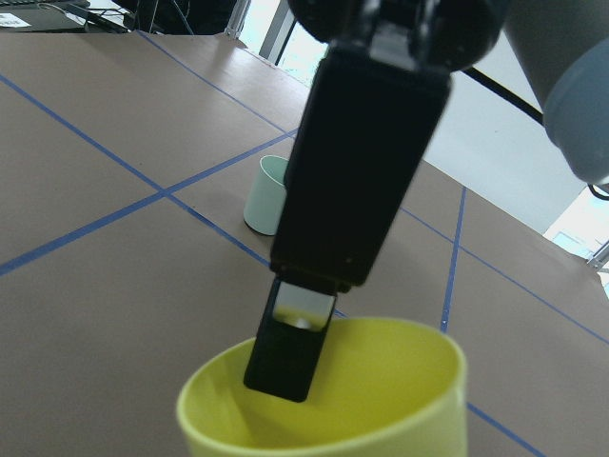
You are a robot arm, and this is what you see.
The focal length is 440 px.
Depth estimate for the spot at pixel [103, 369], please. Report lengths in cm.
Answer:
about 34.2 cm
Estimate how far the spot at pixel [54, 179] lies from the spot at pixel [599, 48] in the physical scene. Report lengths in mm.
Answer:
about 495 mm
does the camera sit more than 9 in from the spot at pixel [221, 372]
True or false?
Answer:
false
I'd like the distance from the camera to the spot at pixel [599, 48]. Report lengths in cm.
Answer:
about 21.3 cm
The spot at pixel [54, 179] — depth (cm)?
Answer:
about 48.1 cm
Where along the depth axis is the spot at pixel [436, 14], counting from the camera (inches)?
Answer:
about 5.1 in
